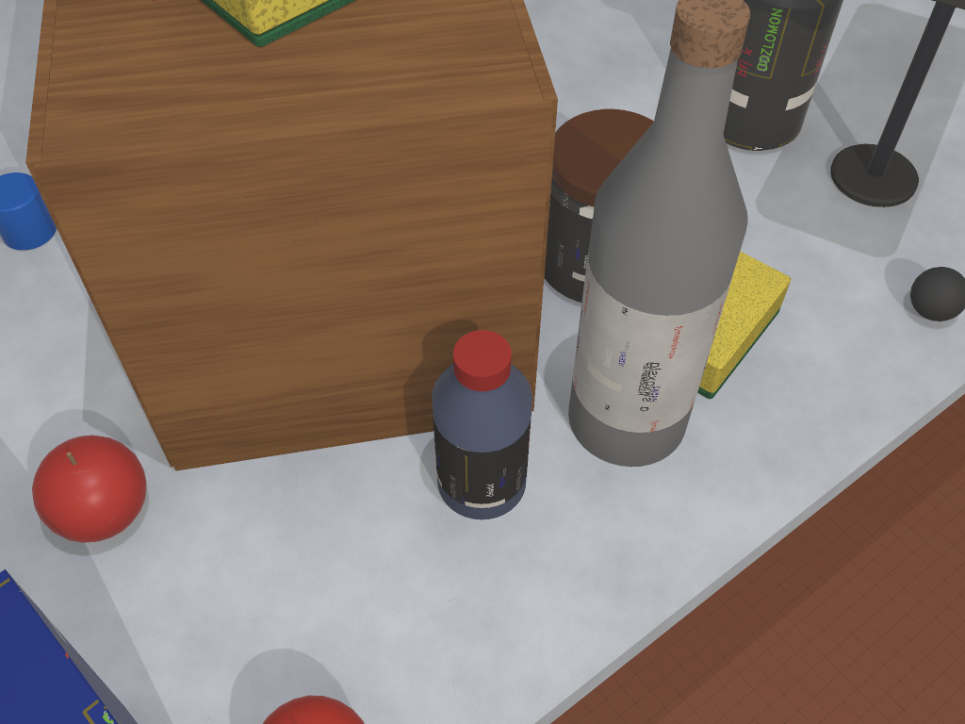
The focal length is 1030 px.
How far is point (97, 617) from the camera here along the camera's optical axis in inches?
22.85

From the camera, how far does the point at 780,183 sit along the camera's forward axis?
788mm

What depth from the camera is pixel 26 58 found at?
87.4 cm

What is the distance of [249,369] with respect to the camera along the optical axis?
56.9cm

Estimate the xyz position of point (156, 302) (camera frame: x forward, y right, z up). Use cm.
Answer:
(51.2, -16.2, 3.0)

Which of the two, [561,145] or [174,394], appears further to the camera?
[561,145]

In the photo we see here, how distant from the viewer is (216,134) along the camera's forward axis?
17.55 inches

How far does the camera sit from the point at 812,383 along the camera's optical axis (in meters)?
0.677

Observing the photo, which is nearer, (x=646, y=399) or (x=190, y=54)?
(x=190, y=54)

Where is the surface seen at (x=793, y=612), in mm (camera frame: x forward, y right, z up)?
(1217, 369, -297)

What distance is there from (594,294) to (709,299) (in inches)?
2.37

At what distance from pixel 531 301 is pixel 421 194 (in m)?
0.107

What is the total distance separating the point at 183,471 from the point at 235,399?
0.262 ft

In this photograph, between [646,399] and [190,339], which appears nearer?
[190,339]

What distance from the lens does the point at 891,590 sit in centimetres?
123.4

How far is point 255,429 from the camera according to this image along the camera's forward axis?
24.26 inches

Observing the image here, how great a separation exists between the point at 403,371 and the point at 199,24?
0.712 feet
